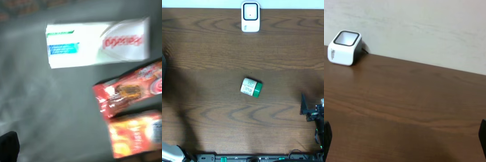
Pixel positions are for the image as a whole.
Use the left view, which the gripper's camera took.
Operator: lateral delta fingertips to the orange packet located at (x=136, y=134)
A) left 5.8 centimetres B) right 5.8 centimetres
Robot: B
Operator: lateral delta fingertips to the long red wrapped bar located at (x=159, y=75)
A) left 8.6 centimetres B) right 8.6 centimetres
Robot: B
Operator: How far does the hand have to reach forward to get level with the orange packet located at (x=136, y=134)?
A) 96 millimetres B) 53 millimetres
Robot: A
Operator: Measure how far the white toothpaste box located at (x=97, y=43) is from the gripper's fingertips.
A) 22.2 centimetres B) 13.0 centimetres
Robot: B
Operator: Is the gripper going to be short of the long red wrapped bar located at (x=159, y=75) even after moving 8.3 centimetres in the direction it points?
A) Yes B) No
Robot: A
